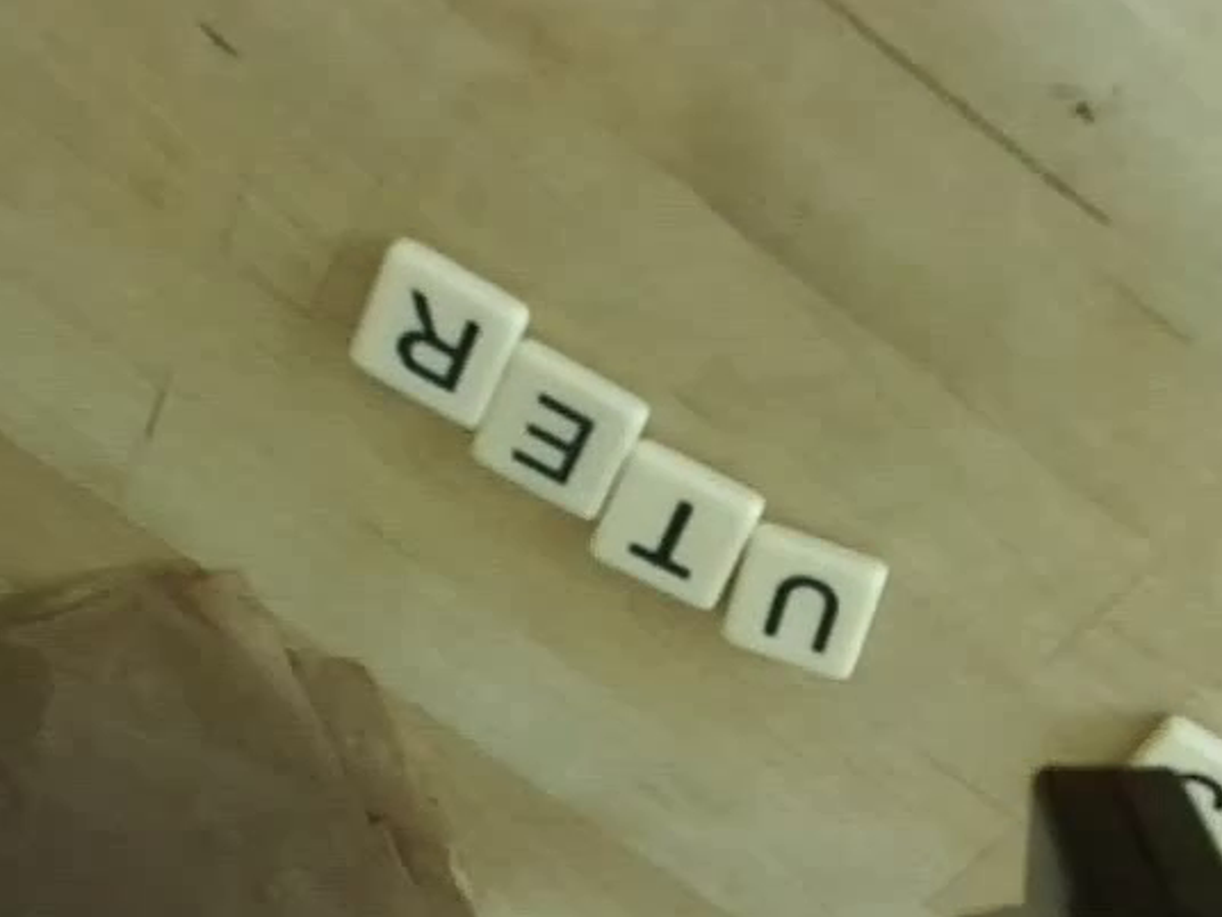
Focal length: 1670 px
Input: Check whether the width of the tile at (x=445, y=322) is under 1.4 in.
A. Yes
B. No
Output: A
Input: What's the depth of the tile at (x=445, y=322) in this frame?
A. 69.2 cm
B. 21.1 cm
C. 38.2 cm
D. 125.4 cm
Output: B
